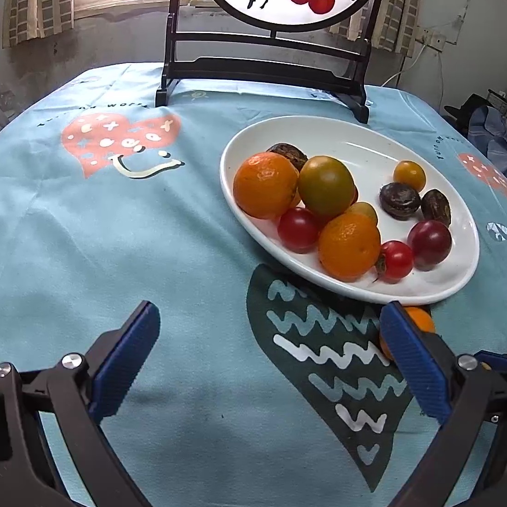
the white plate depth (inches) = 13.1
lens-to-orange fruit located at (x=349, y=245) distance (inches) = 6.8
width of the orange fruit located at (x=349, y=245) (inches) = 1.8
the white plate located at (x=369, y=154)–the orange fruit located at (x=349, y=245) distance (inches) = 8.0
